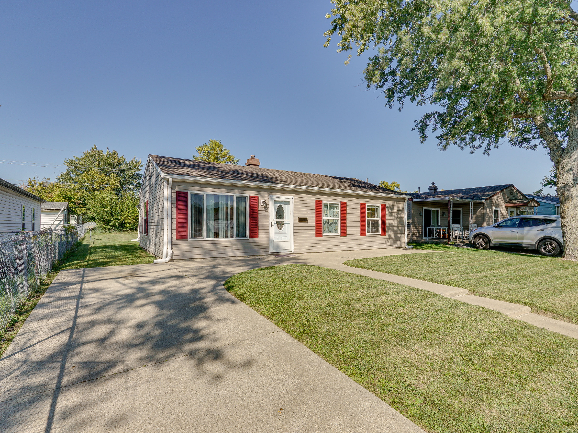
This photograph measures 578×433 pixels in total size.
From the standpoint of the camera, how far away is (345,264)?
7682mm

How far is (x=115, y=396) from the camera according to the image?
2105 mm

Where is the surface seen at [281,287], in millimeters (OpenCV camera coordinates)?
(-120, 1316, 4878)

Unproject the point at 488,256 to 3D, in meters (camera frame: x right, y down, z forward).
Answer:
(7.39, 1.47, 9.42)

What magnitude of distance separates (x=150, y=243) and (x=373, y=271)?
914 centimetres

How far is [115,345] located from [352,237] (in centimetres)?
1023

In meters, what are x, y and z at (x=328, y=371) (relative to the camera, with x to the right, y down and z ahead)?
(0.37, 1.43, 2.39)

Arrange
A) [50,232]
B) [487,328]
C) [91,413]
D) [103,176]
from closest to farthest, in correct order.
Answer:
1. [91,413]
2. [487,328]
3. [50,232]
4. [103,176]

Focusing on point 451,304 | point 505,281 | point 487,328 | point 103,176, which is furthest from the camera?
point 103,176

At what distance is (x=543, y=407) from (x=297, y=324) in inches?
92.5

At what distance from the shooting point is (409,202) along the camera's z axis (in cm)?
1677

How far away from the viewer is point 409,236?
1691cm

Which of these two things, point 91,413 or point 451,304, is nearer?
point 91,413

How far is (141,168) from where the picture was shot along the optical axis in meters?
43.2

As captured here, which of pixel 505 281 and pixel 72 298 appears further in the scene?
pixel 505 281

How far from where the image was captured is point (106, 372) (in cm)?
244

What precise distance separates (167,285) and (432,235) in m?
17.4

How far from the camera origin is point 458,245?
13958mm

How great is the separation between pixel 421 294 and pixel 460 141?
11138 mm

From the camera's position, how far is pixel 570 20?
830 cm

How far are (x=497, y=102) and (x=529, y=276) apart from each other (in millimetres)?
6451

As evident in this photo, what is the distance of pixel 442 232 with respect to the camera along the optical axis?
56.6ft
